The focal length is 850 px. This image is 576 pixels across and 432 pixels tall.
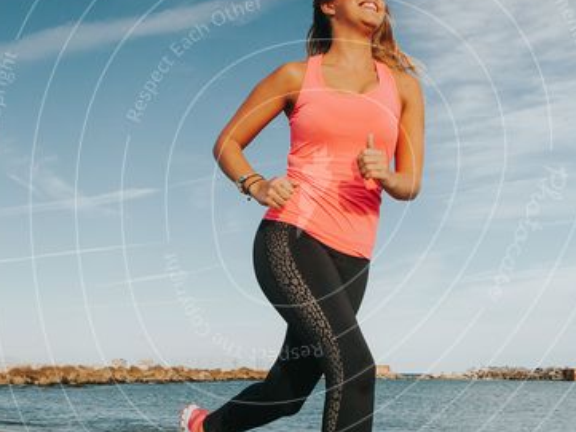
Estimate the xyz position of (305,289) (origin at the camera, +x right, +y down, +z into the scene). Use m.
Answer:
(0.09, 0.37, 4.22)

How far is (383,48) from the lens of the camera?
4.69 m

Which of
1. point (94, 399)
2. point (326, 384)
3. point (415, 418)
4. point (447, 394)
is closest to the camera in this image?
point (326, 384)

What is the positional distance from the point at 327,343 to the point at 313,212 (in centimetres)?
66

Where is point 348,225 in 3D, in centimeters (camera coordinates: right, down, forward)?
(31, 5, 436)

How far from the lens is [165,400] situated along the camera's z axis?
46.8 meters

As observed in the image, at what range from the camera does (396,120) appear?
4455mm

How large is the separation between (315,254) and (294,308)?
0.96ft

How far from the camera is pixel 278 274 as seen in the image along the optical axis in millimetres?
4279

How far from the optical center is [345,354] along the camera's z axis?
421cm

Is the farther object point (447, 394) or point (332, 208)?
point (447, 394)

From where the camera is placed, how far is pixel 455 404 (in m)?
41.7

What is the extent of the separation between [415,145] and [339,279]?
0.85 metres

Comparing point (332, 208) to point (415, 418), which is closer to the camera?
point (332, 208)

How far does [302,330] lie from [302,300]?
0.18m

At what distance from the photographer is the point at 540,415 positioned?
110 feet

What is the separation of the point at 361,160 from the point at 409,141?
66 centimetres

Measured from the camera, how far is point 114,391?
56.7 m

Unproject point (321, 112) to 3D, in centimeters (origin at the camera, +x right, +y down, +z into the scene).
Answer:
(17, -53, 433)

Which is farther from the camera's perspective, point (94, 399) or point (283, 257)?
point (94, 399)

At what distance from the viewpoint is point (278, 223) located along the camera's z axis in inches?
170

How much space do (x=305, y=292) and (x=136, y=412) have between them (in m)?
28.6

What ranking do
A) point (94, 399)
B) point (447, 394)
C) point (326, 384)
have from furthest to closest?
point (447, 394) → point (94, 399) → point (326, 384)
